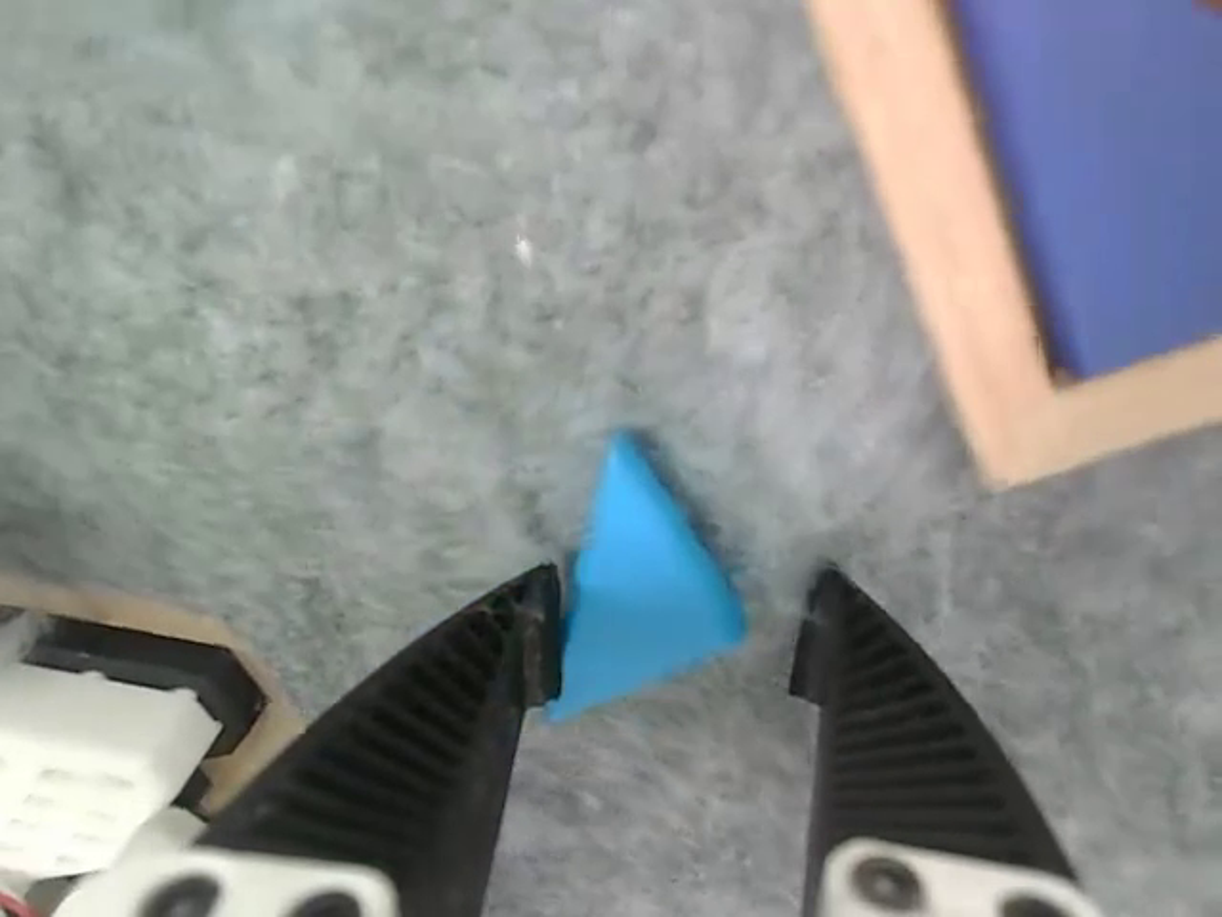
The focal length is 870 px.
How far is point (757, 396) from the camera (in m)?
0.106
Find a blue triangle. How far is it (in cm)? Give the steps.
Location: (640, 583)
Edges: (568, 572), (740, 599)
Apparent span = √((740 − 568)² + (599 − 572)²) = 174 px
Actual span ≈ 2.3 cm
Distance = focal length × actual span / apparent span = 870 × 2.3 / 174 = 11.5 cm
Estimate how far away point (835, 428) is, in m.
0.107
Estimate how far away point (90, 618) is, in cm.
13.4
